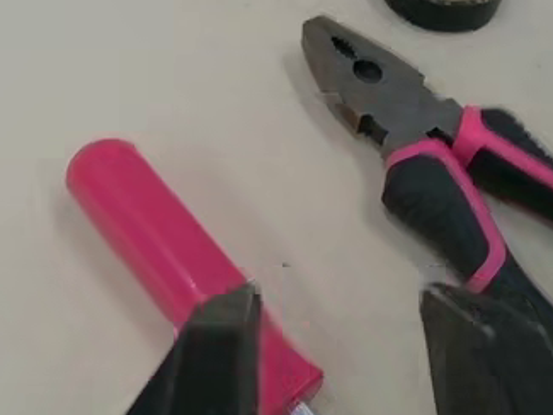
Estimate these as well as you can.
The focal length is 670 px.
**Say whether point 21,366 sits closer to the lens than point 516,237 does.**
Yep.

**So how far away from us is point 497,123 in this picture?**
18.6 centimeters.

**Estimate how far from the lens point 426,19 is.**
22.2 centimeters.

